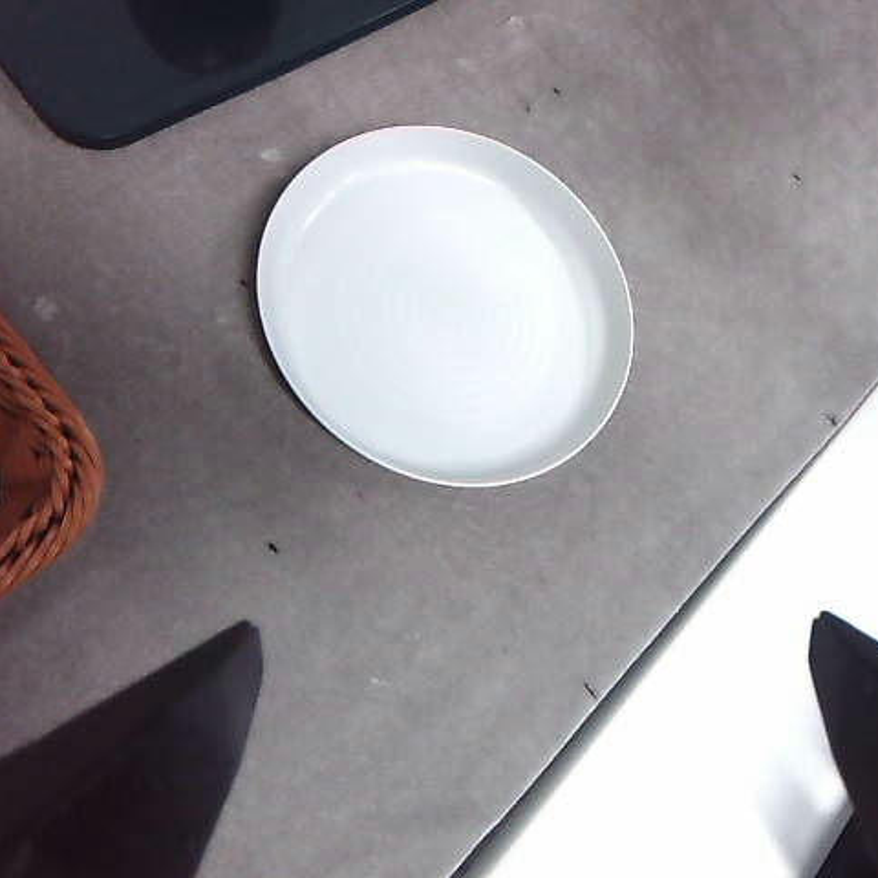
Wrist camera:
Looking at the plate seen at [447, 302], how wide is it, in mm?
189 mm
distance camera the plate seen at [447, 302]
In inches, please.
16.3 in
